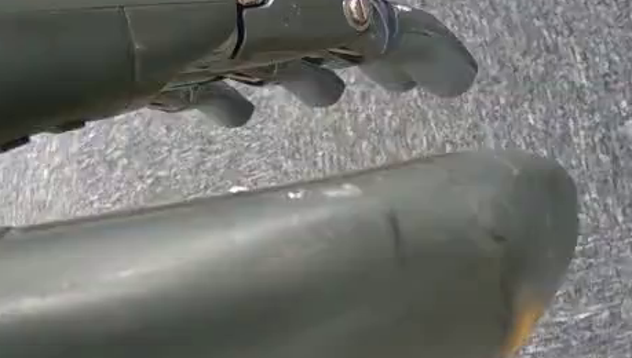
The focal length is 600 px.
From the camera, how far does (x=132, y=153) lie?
3.288 feet

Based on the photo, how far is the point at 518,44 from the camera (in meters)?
0.690

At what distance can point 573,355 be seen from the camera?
541mm

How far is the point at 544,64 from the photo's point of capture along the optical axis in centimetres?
66.3

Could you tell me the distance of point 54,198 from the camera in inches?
42.47

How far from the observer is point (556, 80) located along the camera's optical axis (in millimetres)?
649

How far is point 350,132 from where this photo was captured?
0.774 metres

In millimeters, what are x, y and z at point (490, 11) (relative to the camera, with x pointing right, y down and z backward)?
(208, -198, -725)

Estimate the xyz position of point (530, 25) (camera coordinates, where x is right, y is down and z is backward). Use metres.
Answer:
(0.244, -0.173, -0.690)

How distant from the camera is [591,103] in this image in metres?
0.619

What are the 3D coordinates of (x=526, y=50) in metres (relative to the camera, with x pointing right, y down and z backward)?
(0.236, -0.144, -0.682)

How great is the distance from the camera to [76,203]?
1.039 meters
